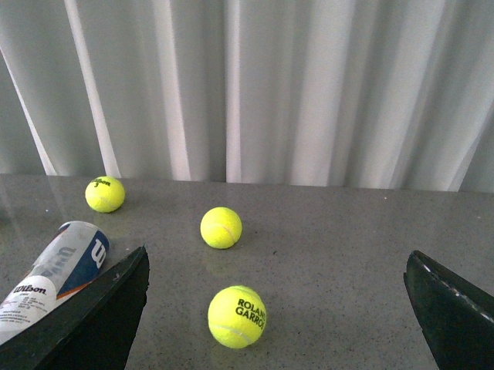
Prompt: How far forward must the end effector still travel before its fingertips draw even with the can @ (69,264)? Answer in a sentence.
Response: In the gripper's forward direction, the gap from the tips to the can @ (69,264) measures 21.5 centimeters.

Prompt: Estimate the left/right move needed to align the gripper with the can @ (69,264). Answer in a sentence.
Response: For the fingers to line up with the can @ (69,264), the hand should shift 23.7 centimeters to the left.

